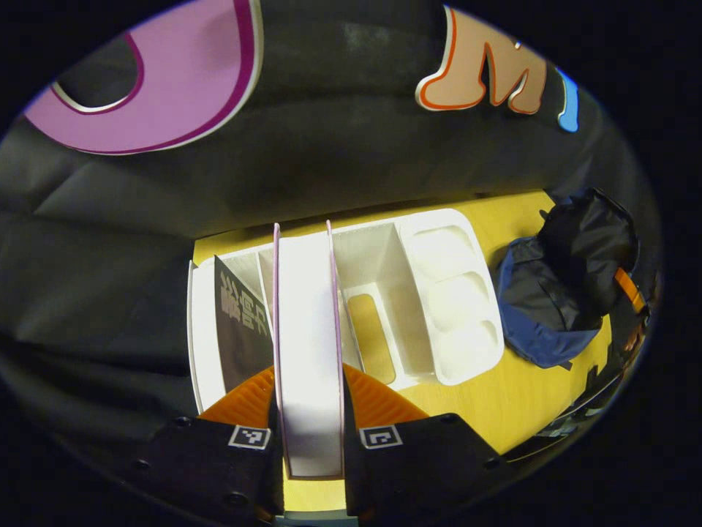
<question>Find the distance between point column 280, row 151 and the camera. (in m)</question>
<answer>Point column 280, row 151 sits about 0.211 m away.</answer>
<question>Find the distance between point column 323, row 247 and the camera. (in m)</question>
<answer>Point column 323, row 247 sits about 0.139 m away.</answer>
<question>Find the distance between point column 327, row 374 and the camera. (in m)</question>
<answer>Point column 327, row 374 sits about 0.104 m away.</answer>
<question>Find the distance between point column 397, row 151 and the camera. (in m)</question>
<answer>Point column 397, row 151 sits about 0.261 m away.</answer>
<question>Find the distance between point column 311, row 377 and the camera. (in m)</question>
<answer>Point column 311, row 377 sits about 0.102 m away.</answer>
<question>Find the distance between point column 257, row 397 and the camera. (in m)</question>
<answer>Point column 257, row 397 sits about 0.090 m away.</answer>
